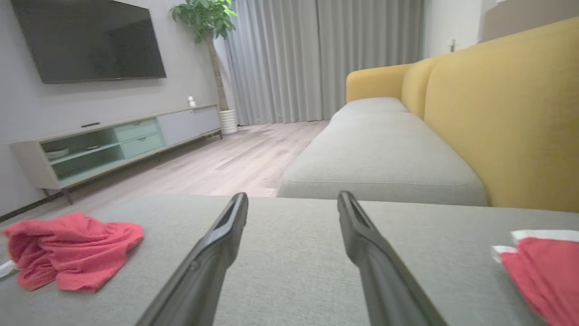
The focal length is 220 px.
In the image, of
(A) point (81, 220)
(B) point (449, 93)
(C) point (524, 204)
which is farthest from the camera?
(B) point (449, 93)

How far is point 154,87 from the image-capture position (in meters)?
2.61

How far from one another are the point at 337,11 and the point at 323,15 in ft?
0.66

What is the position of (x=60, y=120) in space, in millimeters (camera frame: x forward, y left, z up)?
(1788, 1919, 513)

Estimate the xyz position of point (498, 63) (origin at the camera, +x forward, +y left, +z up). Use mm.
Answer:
(550, -542, 306)

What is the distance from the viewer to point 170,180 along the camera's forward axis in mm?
1843

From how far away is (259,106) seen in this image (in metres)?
4.08

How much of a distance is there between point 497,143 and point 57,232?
2.947ft

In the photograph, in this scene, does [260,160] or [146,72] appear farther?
[146,72]

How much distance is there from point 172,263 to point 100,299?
9.1 centimetres

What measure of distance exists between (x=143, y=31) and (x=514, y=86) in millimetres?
3144

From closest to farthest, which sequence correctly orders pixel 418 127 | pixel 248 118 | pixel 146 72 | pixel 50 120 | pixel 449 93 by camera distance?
1. pixel 449 93
2. pixel 418 127
3. pixel 50 120
4. pixel 146 72
5. pixel 248 118

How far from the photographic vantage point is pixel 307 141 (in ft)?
8.22

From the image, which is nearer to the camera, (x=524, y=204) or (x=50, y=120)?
(x=524, y=204)

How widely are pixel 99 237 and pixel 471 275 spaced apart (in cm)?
53.2

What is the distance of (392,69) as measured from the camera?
2.44m

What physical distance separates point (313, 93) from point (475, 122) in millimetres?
3284

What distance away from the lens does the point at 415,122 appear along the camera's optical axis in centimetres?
110.2

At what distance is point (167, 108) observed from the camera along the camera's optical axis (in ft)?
9.09

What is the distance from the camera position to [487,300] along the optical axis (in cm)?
20.9

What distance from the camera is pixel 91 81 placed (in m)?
1.99

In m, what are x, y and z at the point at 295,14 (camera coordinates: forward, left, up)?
(3.264, -0.083, 2.478)
